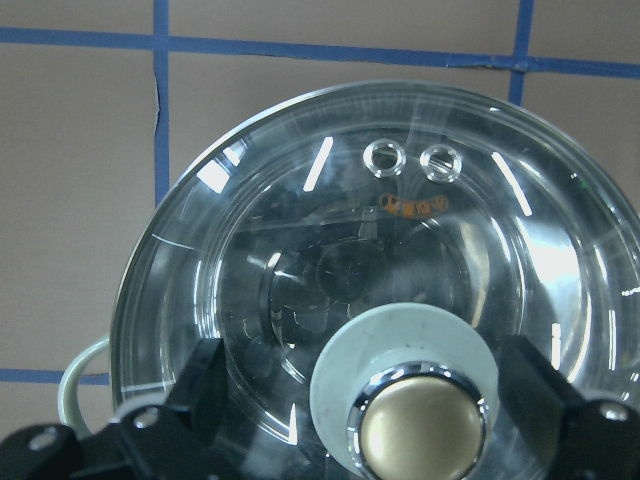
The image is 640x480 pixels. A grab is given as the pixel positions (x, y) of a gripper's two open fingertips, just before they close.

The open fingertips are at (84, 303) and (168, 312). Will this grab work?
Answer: No

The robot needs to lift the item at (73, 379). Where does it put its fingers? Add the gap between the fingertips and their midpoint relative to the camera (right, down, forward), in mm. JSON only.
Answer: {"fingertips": [[67, 357], [124, 361]], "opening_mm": 29, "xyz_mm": [-118, 62, 238]}

